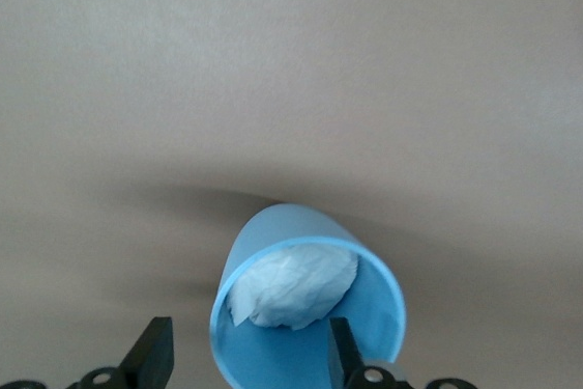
the tissue-holding blue cup at column 277, row 366 offset from gripper (L/R)	1 centimetre right.
remaining gripper advance to the tissue-holding blue cup at column 277, row 366	2 centimetres.
TCP vertical move in camera frame for the tissue-holding blue cup at column 277, row 366	Down.
